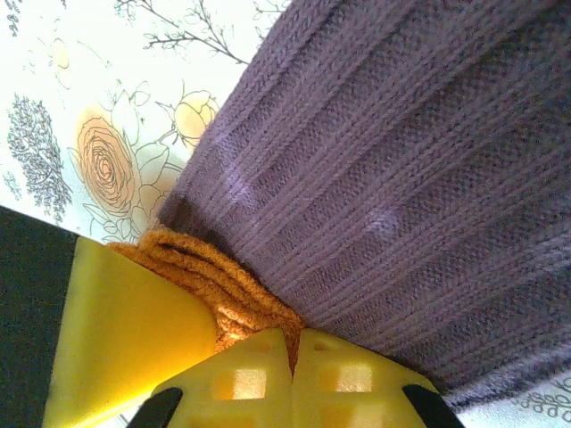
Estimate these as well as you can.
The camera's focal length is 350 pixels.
Along the viewing direction, how far away is the spot at x=423, y=200? (Unit: inches) Format: JSON

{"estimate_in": 2.4}

How far from the camera would you say the spot at x=322, y=199 is? (Unit: inches) Format: JSON

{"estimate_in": 2.8}

Distance between the spot at x=433, y=289 and the spot at x=423, y=200 please
(Unit: inches) Format: JSON

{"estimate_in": 0.7}

For my depth test, please say which of the spot at x=19, y=98 and the spot at x=368, y=352 is the farther object. Format: JSON

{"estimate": "spot at x=19, y=98"}

Tell me how far into the scene the spot at x=106, y=333 sits, measured from the camera. (Unit: inches) Format: JSON

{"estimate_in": 2.6}

